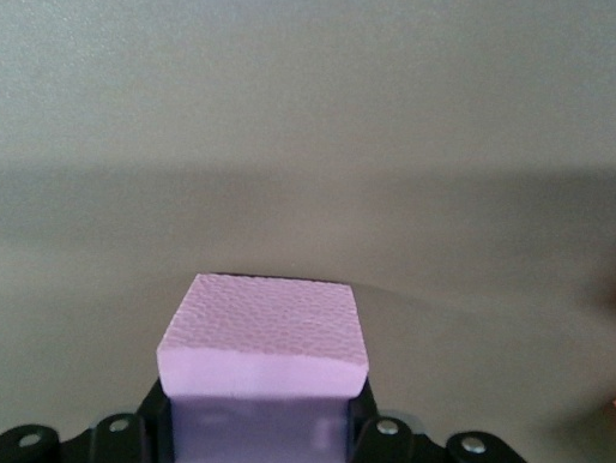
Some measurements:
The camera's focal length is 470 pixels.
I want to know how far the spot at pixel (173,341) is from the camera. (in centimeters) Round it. Approx. 13 centimeters
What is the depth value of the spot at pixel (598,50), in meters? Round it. Approx. 0.16 meters
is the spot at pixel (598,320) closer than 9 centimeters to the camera No
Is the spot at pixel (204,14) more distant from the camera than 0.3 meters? No
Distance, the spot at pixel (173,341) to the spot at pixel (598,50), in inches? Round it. Approx. 7 inches
